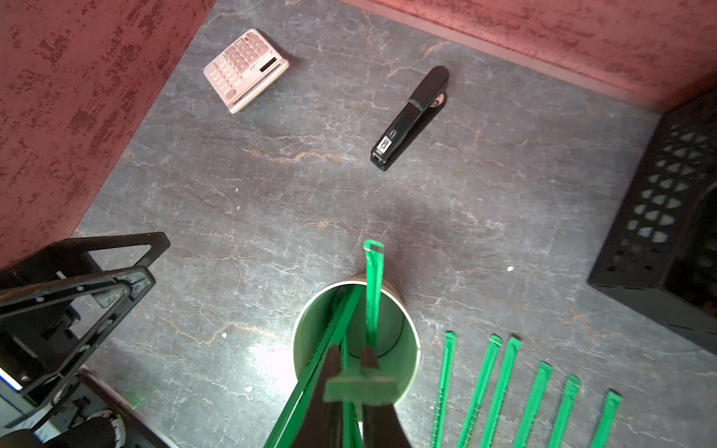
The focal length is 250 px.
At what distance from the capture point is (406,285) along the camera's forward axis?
35.9 centimetres

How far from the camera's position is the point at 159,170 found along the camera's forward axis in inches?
17.30

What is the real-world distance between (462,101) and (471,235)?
0.196 meters

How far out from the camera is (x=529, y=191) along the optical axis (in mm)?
360

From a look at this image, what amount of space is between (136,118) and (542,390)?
805mm

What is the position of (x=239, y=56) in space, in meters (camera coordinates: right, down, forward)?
(-0.199, -0.264, 0.437)

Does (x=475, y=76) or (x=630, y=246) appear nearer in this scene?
(x=630, y=246)

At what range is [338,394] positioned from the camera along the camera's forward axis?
0.071 m

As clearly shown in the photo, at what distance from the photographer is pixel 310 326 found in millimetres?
256

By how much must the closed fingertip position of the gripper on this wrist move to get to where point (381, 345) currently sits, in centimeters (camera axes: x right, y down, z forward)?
(3.8, 11.1, 25.0)

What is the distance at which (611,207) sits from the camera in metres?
0.344

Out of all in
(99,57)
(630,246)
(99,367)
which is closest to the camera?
(630,246)

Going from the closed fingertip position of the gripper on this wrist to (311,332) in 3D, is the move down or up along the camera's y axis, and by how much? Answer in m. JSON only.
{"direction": "down", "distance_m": 0.058}

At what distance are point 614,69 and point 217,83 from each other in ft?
2.029

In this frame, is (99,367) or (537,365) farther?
(99,367)

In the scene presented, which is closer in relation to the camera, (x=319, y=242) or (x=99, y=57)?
(x=319, y=242)

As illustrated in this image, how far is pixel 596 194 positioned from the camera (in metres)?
0.349

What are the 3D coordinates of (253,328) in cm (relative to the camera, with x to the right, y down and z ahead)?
(-15.0, 15.1, 37.5)

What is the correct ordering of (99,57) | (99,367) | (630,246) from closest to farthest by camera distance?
(630,246)
(99,367)
(99,57)

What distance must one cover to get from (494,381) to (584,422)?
0.108 m

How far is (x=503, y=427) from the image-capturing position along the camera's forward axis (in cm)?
31.7

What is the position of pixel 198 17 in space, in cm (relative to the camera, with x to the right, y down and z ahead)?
(-33.0, -40.0, 53.3)

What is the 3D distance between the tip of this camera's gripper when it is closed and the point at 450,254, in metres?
0.297

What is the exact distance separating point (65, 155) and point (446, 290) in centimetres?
66.4

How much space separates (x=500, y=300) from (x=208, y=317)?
42.6 centimetres

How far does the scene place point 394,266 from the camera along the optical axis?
14.38 inches

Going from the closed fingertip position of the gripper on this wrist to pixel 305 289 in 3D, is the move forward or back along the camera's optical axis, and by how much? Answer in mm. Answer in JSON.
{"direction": "forward", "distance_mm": 280}
